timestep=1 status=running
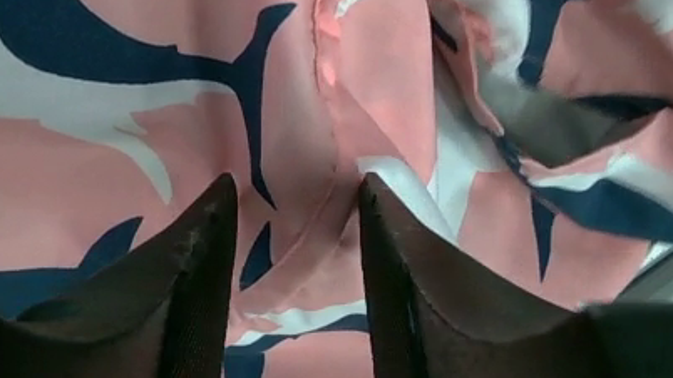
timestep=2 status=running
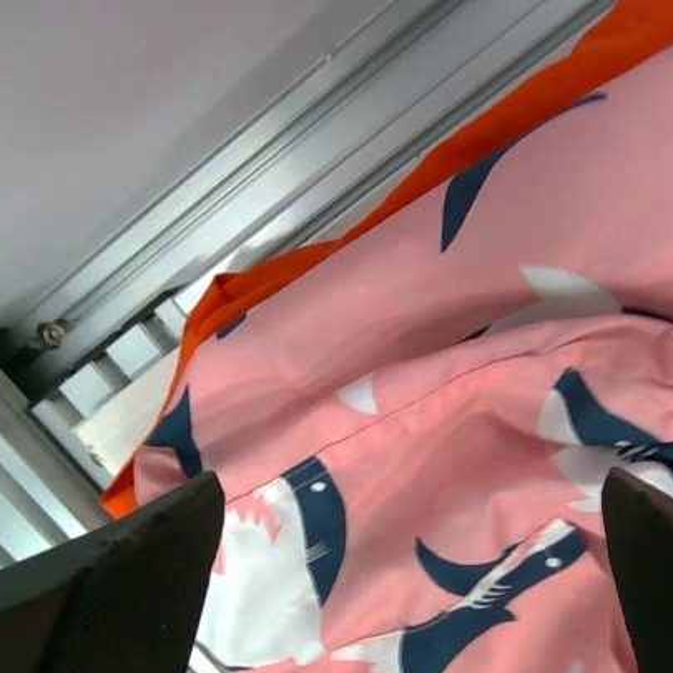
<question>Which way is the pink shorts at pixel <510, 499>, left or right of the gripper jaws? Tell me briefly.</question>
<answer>Easy: right.</answer>
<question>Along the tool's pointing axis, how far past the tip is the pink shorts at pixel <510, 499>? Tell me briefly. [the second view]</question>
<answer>20 mm along the approach axis.</answer>
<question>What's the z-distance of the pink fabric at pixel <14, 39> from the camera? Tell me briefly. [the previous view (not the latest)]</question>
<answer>145 mm.</answer>
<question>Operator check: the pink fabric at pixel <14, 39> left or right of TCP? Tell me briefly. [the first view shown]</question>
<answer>Left, that's it.</answer>
